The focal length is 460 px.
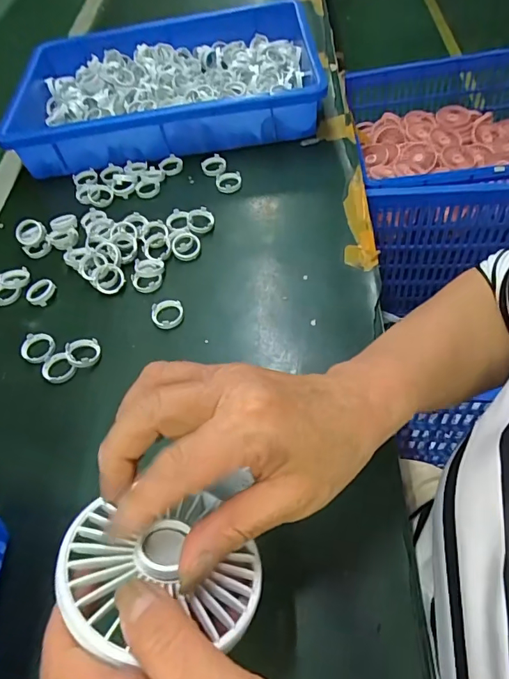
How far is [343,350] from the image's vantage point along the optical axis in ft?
1.211

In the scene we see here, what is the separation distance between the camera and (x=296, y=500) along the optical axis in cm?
20.0

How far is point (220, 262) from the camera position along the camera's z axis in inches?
17.28

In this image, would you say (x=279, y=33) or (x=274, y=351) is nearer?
(x=274, y=351)

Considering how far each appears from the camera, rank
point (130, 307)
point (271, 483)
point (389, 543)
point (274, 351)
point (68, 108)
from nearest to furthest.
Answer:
1. point (271, 483)
2. point (389, 543)
3. point (274, 351)
4. point (130, 307)
5. point (68, 108)

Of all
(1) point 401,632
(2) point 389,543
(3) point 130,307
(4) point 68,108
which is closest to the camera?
(1) point 401,632

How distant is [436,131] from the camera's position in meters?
1.208

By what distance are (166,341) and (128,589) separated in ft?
0.779

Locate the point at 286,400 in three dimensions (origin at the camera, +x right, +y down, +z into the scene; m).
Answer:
(0.014, 0.026, 0.199)

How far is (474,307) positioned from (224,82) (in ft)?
1.365

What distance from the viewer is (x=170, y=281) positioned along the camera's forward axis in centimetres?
42.6

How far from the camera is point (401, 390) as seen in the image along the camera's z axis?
0.245 m

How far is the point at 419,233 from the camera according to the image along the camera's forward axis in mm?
1035

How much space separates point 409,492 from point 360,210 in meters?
0.292

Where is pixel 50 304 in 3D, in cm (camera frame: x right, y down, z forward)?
(-19.1, -3.3, 43.2)

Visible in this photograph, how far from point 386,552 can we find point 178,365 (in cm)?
18.9

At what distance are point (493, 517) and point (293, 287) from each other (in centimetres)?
25.1

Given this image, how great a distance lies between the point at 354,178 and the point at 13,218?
37.1 centimetres

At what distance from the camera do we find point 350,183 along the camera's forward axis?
1.583 ft

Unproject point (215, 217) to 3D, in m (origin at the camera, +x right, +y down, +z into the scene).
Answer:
(-0.040, -0.124, 0.467)

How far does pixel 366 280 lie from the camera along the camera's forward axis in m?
0.407

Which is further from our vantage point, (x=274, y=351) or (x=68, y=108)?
(x=68, y=108)

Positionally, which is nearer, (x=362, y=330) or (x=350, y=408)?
(x=350, y=408)
